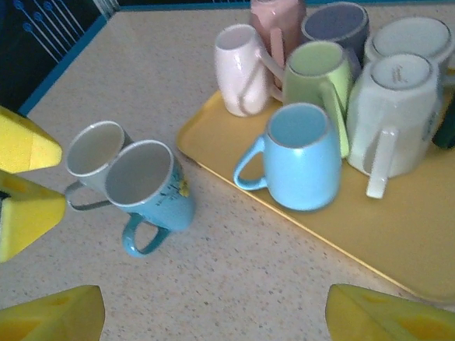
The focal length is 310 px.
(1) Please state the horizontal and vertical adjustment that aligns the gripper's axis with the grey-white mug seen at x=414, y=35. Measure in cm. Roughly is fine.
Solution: 21 cm to the right, then 7 cm up
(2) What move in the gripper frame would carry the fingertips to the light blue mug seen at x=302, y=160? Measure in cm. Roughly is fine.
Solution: 8 cm to the right, then 3 cm down, then 19 cm forward
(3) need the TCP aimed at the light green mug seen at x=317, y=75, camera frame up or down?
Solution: up
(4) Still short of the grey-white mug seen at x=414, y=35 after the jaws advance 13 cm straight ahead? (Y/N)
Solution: Y
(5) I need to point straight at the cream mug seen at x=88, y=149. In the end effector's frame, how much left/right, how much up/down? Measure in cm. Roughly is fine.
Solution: 16 cm to the left, then 6 cm down
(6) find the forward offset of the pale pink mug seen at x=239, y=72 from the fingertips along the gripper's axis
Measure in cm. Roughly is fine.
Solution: 34 cm
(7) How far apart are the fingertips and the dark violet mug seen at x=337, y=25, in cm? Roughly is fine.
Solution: 38 cm
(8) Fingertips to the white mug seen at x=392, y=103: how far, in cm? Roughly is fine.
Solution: 25 cm
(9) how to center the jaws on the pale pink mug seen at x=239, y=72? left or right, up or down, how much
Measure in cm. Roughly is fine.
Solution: 3 cm to the right, then 3 cm up
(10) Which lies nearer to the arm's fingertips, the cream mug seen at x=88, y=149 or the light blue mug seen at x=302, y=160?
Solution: the light blue mug
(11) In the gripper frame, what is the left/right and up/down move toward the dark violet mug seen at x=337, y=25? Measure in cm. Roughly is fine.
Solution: 15 cm to the right, then 9 cm up
